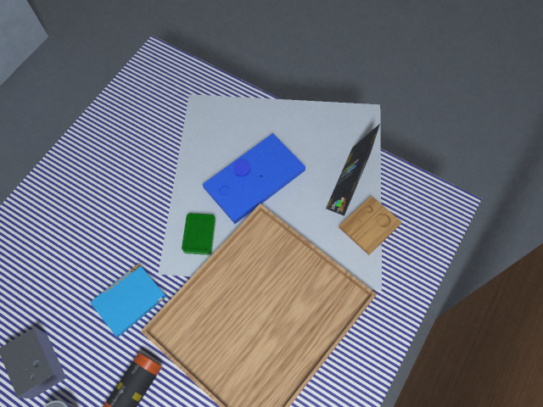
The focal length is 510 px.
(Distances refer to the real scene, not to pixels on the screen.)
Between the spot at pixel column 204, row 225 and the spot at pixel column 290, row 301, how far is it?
0.203 meters
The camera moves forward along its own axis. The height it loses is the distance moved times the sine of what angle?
66 degrees
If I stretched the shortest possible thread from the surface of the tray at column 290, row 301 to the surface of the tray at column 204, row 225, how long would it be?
0.009 meters
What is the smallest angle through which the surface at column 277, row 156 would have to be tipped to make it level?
0 degrees
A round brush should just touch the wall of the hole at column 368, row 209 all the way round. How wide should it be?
0.014 meters
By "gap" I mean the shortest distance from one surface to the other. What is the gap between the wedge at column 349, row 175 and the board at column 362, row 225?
0.008 meters
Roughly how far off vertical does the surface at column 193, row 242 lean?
90 degrees
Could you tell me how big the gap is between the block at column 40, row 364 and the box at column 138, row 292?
0.083 meters
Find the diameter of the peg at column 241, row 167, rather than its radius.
0.032 meters
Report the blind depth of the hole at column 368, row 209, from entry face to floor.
0.007 meters
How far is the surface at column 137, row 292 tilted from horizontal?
0 degrees
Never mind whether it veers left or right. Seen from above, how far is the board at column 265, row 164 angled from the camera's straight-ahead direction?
53 degrees
